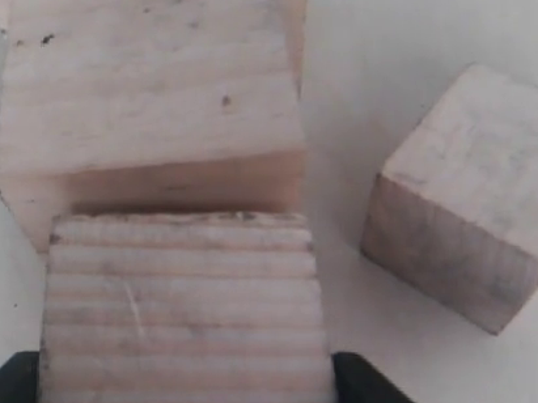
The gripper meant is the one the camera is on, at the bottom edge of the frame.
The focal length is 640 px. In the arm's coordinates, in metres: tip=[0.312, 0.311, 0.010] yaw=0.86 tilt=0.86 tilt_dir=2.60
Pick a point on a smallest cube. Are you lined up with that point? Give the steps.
Smallest cube: pixel (490, 189)
Where the gripper would land, going straight down: (181, 392)
Error right in the image ≈ 0.062 m
Error up in the image ≈ 0.039 m
Image right, in the arm's axes = (cos(yaw), sin(yaw)) = (cos(0.86), sin(0.86)) = (0.652, 0.758)
Image up, in the arm's axes = (-sin(yaw), cos(yaw)) = (-0.758, 0.652)
Move = error right × image right + error up × image up = 0.062 × (0.652, 0.758) + 0.039 × (-0.758, 0.652) = (0.011, 0.072) m
New position = tip + move = (0.312, 0.311) + (0.011, 0.072) = (0.323, 0.383) m
Distance to move = √(0.011² + 0.072²) = 0.073 m
Lined up (within 0.02 m)? 0.073 ≥ 0.02, so no
